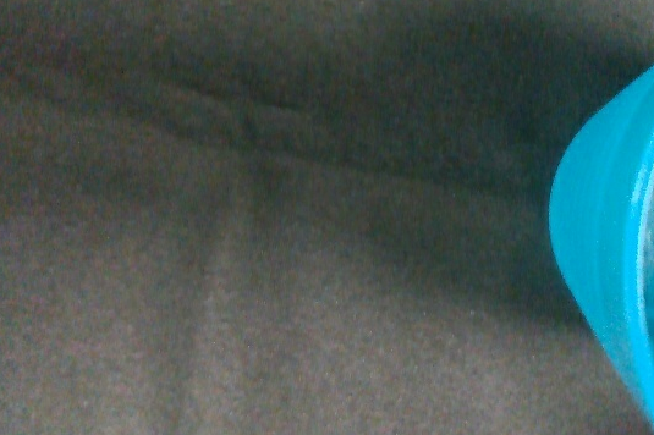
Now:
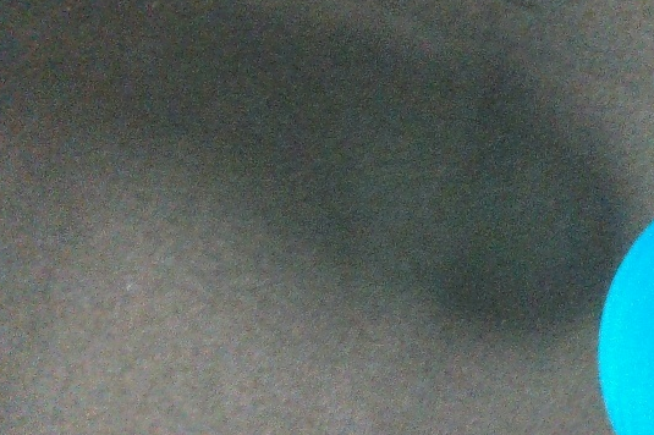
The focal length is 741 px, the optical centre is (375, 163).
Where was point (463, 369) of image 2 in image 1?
out of view
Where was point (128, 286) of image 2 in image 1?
out of view
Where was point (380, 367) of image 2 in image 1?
out of view
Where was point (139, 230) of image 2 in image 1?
out of view
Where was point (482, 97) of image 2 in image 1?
[252, 206]
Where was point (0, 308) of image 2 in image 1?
out of view
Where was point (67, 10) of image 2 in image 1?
out of view
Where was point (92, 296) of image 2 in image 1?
out of view
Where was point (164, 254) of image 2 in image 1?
out of view
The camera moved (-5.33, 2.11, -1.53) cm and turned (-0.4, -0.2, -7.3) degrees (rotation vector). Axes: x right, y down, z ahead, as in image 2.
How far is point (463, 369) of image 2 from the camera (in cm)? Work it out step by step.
Same point in image 1: out of view, so can't triangulate
Depth: about 18.0 cm
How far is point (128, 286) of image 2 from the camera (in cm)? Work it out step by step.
Same point in image 1: out of view, so can't triangulate
Depth: about 18.2 cm
